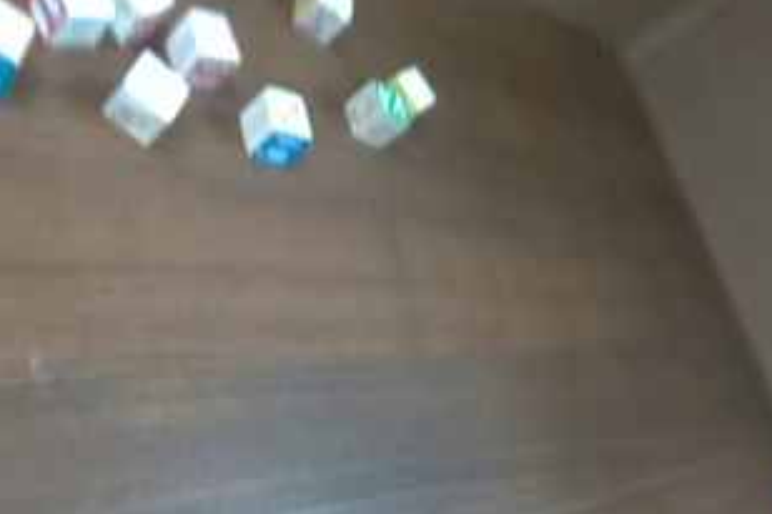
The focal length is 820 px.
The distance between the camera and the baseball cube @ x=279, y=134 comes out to 48.6cm.
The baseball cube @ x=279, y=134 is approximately 4.0cm in width.
